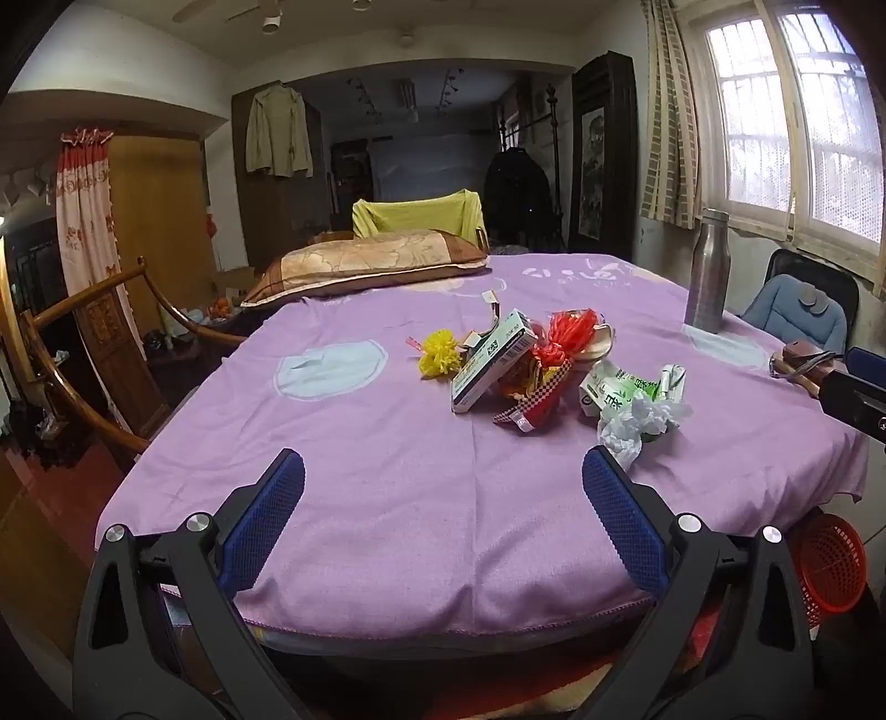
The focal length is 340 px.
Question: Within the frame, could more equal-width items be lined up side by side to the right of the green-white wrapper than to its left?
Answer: no

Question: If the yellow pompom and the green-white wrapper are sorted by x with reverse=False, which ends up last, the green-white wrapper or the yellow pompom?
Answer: the green-white wrapper

